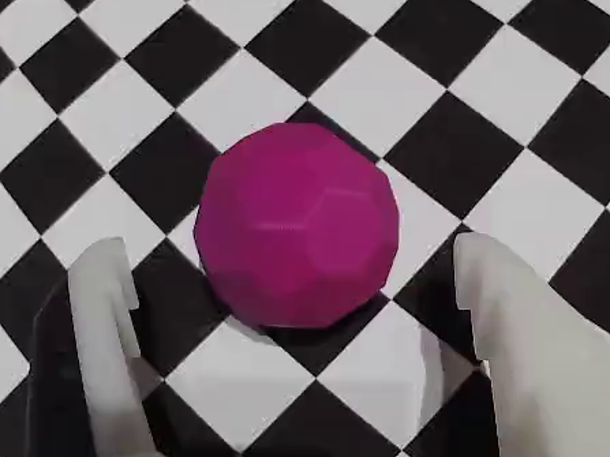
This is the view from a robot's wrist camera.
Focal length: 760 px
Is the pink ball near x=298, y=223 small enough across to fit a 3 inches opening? yep
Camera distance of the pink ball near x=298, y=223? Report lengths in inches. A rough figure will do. 4
